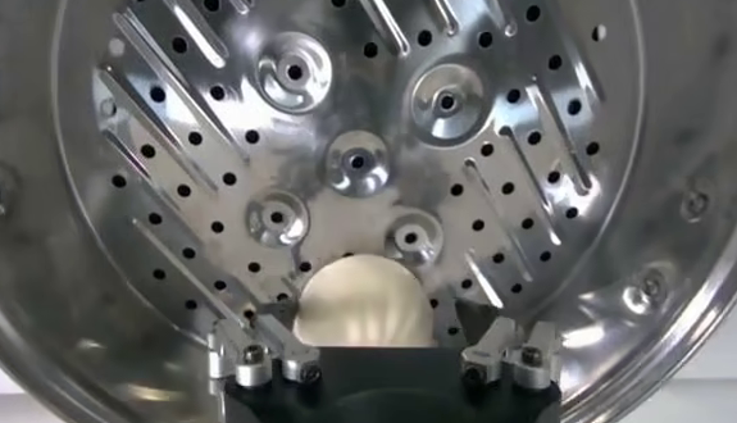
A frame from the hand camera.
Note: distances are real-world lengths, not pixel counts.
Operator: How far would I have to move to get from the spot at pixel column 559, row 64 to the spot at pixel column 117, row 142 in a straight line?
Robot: 210 mm
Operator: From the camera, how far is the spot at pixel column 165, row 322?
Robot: 235 mm
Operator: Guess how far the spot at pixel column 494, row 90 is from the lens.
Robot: 199 mm
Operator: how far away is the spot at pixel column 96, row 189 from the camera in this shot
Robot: 204 mm
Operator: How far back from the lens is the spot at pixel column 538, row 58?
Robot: 194 mm
